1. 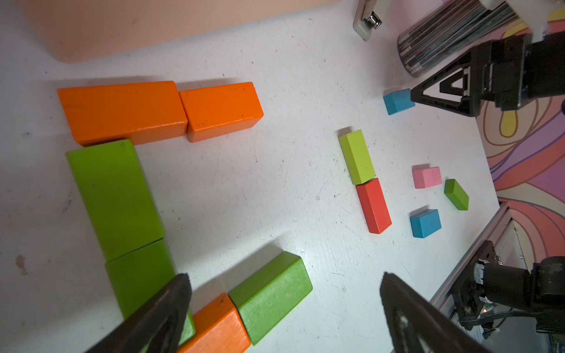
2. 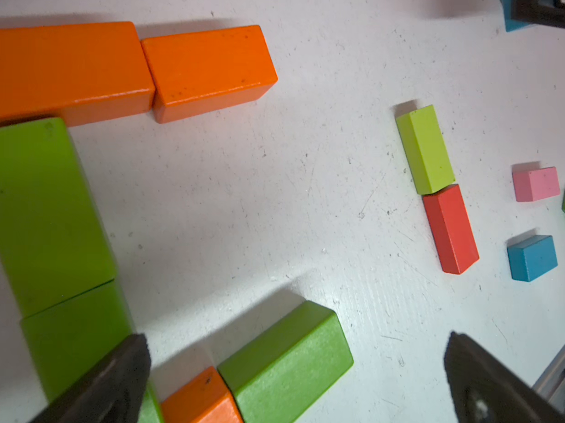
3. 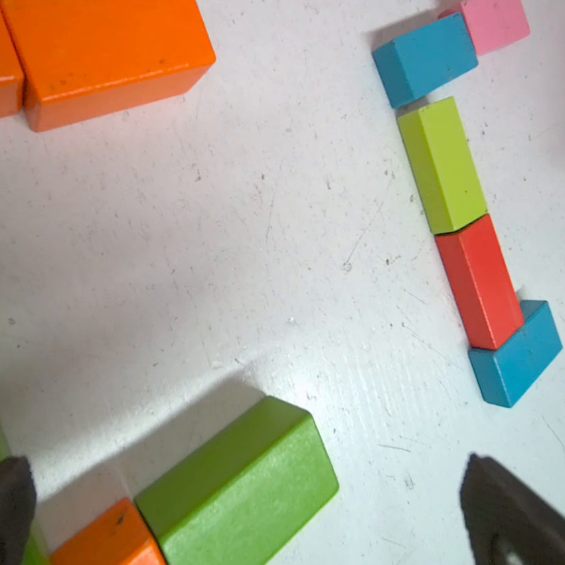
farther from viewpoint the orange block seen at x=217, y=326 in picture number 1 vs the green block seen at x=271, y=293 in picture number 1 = green block
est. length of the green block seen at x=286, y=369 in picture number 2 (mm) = 59
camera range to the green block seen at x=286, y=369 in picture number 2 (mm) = 141
